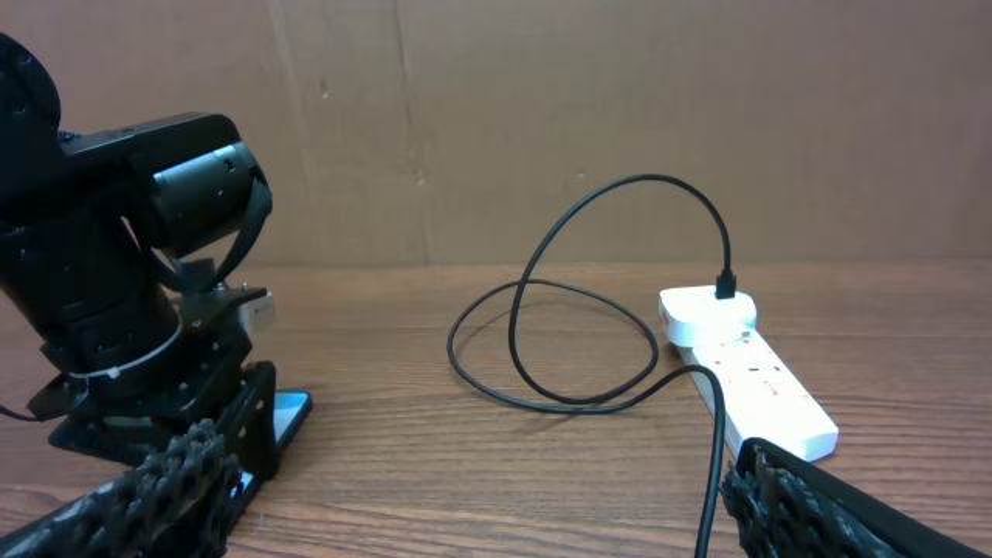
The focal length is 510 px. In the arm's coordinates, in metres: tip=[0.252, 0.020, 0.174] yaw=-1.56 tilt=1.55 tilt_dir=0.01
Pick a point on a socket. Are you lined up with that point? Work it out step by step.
Socket: pixel (750, 372)
Spot straight below the gripper: below the picture
Offset right in the picture ≈ 0.177 m
Offset up in the picture ≈ 0.228 m
Picture right, in the arm's axes = (cos(yaw), sin(yaw)) = (cos(-1.56), sin(-1.56)) = (0.011, -1.000)
Picture up, in the arm's axes = (-sin(yaw), cos(yaw)) = (1.000, 0.011)
Move = offset right × picture right + offset up × picture up = 0.177 × (0.011, -1.000) + 0.228 × (1.000, 0.011) = (0.230, -0.174) m
Target = tip + move = (0.252, 0.020) + (0.230, -0.174) = (0.482, -0.154) m
Length of the move = √(0.230² + (-0.174)²) = 0.288 m
Lined up (within 0.02 m)? 0.288 ≥ 0.02, so no
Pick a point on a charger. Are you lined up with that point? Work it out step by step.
Charger: pixel (707, 318)
Spot straight below the gripper: below the picture
Offset right in the picture ≈ 0.158 m
Offset up in the picture ≈ 0.267 m
Picture right, in the arm's axes = (cos(yaw), sin(yaw)) = (cos(-1.56), sin(-1.56)) = (0.011, -1.000)
Picture up, in the arm's axes = (-sin(yaw), cos(yaw)) = (1.000, 0.011)
Move = offset right × picture right + offset up × picture up = 0.158 × (0.011, -1.000) + 0.267 × (1.000, 0.011) = (0.269, -0.155) m
Target = tip + move = (0.252, 0.020) + (0.269, -0.155) = (0.521, -0.135) m
Length of the move = √(0.269² + (-0.155)²) = 0.310 m
Lined up (within 0.02 m)? 0.310 ≥ 0.02, so no
